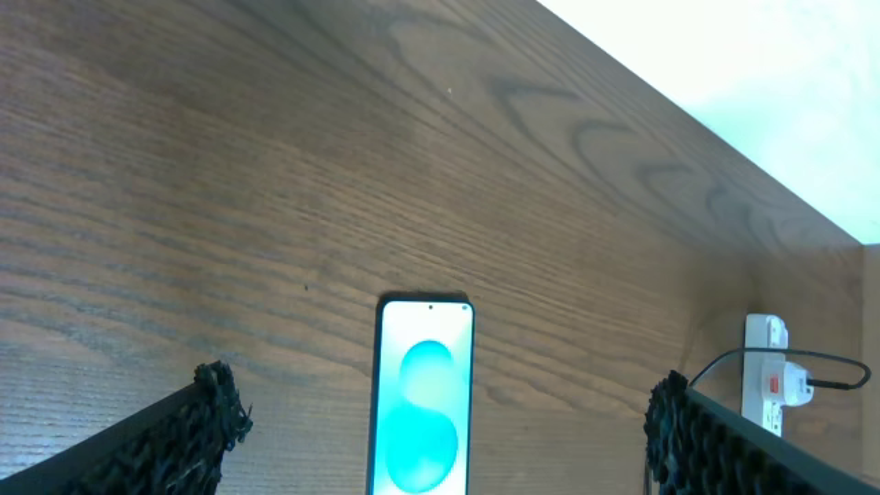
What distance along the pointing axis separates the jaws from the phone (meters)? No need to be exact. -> 0.17
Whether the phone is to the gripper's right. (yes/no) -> no
